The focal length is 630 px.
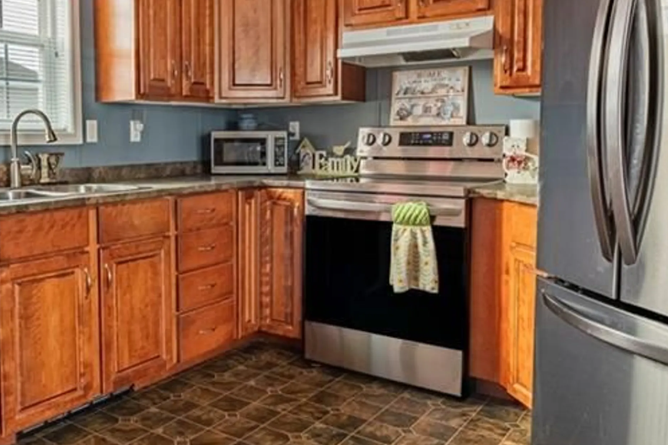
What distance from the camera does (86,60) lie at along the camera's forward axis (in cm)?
312

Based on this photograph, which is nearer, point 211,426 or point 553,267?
point 553,267

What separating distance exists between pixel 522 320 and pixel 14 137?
2.30 metres

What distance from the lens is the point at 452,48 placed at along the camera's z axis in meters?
3.17

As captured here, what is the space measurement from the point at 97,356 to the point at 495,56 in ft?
7.44

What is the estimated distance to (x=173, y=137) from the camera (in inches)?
147

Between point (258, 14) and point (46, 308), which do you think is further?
point (258, 14)

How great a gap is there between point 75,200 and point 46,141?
729mm

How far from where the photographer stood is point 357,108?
3.83 meters

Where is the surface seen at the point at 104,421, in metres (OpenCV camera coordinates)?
(-0.95, 0.82, 2.52)

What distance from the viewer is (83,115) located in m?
3.13

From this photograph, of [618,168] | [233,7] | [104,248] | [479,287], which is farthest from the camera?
[233,7]

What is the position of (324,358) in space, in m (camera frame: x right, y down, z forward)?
(-0.07, 0.68, 3.32)

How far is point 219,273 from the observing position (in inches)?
127

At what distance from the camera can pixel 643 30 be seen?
1678mm

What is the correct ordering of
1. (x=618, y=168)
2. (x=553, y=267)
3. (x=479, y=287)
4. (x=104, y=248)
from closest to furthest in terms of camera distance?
(x=618, y=168)
(x=553, y=267)
(x=104, y=248)
(x=479, y=287)

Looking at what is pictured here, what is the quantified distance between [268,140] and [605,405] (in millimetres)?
2376

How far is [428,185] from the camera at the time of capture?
3026 mm

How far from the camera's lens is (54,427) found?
244cm

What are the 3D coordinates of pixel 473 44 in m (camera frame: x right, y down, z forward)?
(0.61, -0.83, 3.11)

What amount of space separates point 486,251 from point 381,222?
458 mm

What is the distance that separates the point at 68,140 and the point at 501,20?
2168 millimetres

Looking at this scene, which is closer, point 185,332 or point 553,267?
point 553,267
